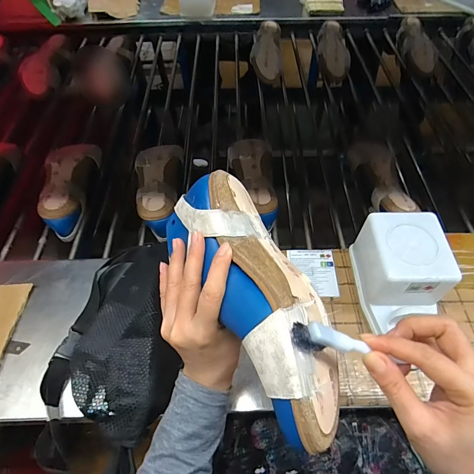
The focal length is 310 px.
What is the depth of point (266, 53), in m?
0.913
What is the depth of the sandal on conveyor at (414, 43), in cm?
95.5
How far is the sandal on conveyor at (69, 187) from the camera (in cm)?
65.2
